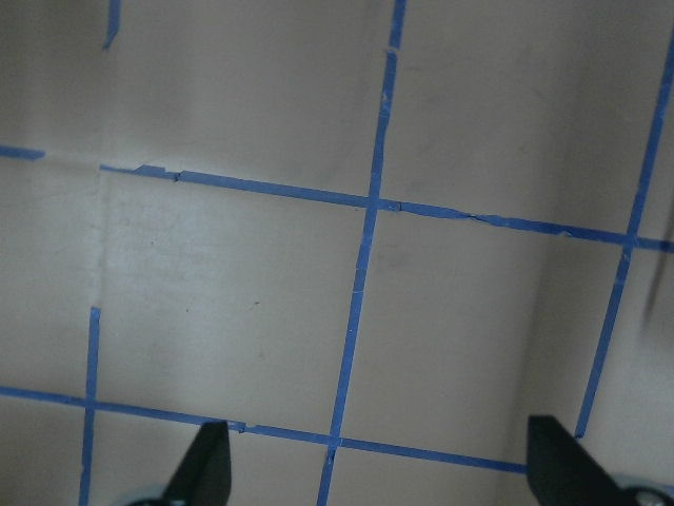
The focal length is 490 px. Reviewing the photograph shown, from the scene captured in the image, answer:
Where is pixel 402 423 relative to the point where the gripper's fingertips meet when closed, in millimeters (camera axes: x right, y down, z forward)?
(52, 112, 328)

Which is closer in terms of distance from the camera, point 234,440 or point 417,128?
point 417,128

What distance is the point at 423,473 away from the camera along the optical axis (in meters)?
0.49

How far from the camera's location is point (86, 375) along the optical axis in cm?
50.1

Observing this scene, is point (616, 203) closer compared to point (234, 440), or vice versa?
point (616, 203)

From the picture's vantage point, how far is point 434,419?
485mm

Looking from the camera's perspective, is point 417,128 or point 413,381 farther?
point 413,381

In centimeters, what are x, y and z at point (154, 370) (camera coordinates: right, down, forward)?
(-18.7, 11.9, 49.6)

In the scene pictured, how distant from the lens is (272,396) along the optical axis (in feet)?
1.62

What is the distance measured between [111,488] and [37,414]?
110mm

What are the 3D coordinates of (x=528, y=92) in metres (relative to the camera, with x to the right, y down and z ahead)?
(0.167, -0.142, 0.432)

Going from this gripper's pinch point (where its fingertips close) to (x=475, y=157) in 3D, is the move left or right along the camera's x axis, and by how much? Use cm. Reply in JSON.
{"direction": "right", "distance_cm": 11.2}

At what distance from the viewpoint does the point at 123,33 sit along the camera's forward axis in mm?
445

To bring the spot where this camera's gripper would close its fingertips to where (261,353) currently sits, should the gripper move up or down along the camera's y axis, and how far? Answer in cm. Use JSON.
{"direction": "down", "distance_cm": 4.2}

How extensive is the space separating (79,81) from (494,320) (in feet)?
1.47

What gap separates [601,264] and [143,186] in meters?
0.43

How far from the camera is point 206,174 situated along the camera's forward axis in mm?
461

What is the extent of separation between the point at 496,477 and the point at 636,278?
0.24 meters

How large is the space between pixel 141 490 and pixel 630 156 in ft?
1.91

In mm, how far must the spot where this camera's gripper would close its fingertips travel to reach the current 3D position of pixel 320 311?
317

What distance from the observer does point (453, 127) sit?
44.1 centimetres

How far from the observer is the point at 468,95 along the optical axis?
436 millimetres

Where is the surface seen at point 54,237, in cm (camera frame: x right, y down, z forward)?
(-28.0, -1.5, 48.0)

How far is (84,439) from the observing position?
1.681ft

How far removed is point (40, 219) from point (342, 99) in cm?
31.6
